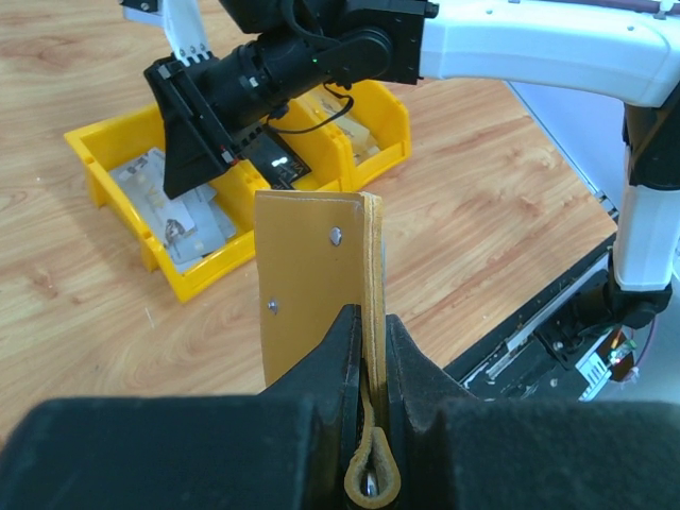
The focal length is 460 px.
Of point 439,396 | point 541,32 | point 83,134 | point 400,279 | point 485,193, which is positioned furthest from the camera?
point 485,193

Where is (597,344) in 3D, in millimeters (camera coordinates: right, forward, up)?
(374, 634, -131)

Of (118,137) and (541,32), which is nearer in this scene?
(541,32)

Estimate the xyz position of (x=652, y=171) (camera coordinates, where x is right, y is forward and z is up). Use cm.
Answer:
(24.7, 34.1, 6.6)

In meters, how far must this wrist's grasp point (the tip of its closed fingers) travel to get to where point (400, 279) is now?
0.431

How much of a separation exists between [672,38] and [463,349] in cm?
38.7

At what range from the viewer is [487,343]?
57.6 cm

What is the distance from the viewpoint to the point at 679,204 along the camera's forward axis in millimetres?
382

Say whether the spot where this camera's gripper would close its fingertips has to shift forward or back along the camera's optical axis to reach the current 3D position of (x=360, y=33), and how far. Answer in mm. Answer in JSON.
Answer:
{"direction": "forward", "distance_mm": 164}

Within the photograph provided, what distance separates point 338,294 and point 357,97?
53.6cm

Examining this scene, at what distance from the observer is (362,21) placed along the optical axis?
12.25 inches

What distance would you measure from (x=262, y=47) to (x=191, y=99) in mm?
73

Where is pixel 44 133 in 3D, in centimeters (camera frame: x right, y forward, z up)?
(-31.4, 51.4, 13.0)

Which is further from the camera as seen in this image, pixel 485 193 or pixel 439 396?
pixel 485 193

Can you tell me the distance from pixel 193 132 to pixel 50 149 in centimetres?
21.3

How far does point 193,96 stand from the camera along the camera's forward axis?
38.0 centimetres

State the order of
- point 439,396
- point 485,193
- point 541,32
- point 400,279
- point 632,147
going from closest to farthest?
point 439,396 < point 541,32 < point 632,147 < point 400,279 < point 485,193

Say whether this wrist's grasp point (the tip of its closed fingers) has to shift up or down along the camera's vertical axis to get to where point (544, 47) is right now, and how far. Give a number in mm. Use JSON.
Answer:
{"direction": "up", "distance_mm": 161}

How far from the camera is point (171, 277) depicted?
43.3 centimetres

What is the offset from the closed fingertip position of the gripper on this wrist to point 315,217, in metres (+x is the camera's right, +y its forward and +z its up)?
(-0.020, 0.009, 0.033)

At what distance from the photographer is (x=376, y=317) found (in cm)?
11.5

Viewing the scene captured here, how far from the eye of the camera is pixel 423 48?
1.039ft

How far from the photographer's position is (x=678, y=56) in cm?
28.0

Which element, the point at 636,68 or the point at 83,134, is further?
the point at 83,134

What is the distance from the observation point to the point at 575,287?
664 millimetres

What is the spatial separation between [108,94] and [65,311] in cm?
26.8

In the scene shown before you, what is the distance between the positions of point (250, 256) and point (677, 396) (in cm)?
65.2
